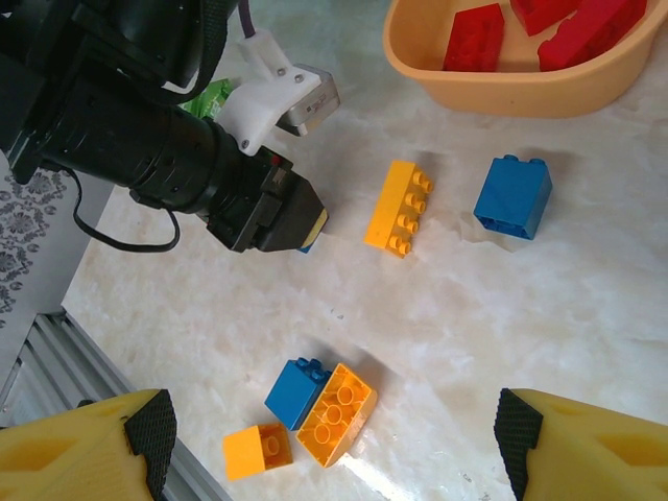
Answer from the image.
> Seen from in front of a backlit sign showing this photo, does the orange-yellow lego at (x=402, y=203) appear to the left or right of the yellow brick at (x=256, y=449)?
A. left B. right
B
> If detections are sorted by top-left-origin y in ascending order, which comes first, the yellow brick at (x=256, y=449) or the orange-yellow lego at (x=402, y=203)?
A. the yellow brick B. the orange-yellow lego
B
> Looking from the bottom of the picture upward, is the yellow brick at (x=256, y=449) seen earlier than the orange-yellow lego at (x=402, y=203)?
A. yes B. no
A
> Put a dot at the midpoint of the orange-yellow lego at (x=402, y=203) and the yellow brick at (x=256, y=449): is the yellow brick at (x=256, y=449) to the dot's right or left?
A. right B. left
B
